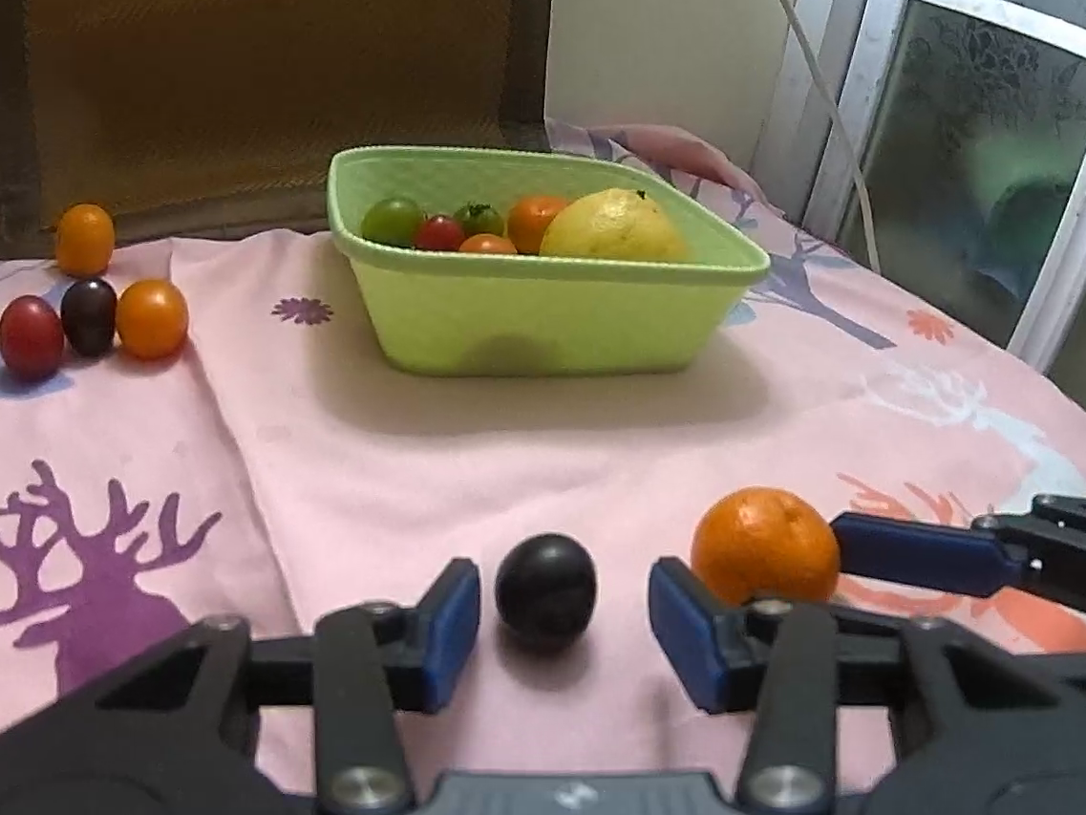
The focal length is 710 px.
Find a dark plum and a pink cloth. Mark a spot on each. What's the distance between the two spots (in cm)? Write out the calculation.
Dark plum: at (545, 591), depth ≈ 14.8 cm
Pink cloth: at (461, 441), depth ≈ 22.4 cm
Difference in the image plane ≈ 4.1 cm
Depth difference = 22.4 - 14.8 = 7.6 cm
Distance = √(difference in the image plane² + depth difference²) = √(4.1² + 7.6²) = 8.6 cm
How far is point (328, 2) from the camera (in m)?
0.36
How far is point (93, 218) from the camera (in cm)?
27.5
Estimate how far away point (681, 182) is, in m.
0.56
